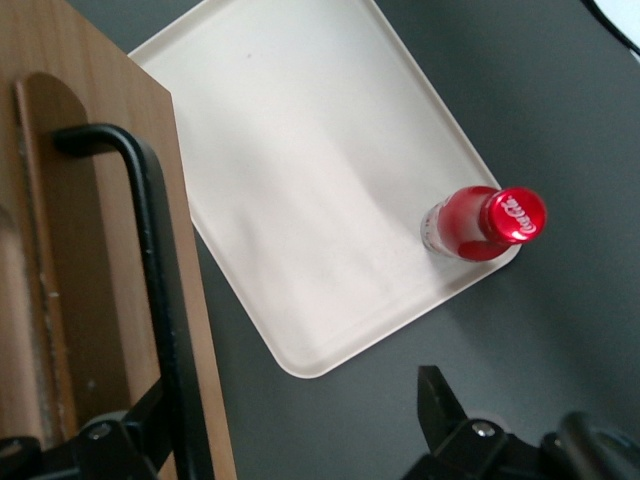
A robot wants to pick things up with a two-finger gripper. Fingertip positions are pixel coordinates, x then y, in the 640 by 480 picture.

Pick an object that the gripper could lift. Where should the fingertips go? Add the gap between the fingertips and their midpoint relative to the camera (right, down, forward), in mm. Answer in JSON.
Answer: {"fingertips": [[481, 176], [495, 263]], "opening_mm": 52, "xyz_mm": [96, -12, 226]}

